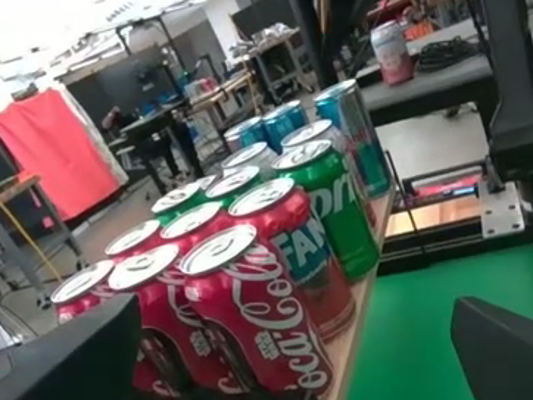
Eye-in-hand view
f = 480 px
[request] Which way would a fan aimed from the red Coca-Cola can at <245, 296> at the silver lid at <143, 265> push the air, right or left as seen by the camera?
[reply] left
[request] If one person said the red Coca-Cola can at <245, 296> is left of the silver lid and another said the silver lid is left of the red Coca-Cola can at <245, 296>, which claim would be right, the second claim or the first claim?
[reply] the second claim
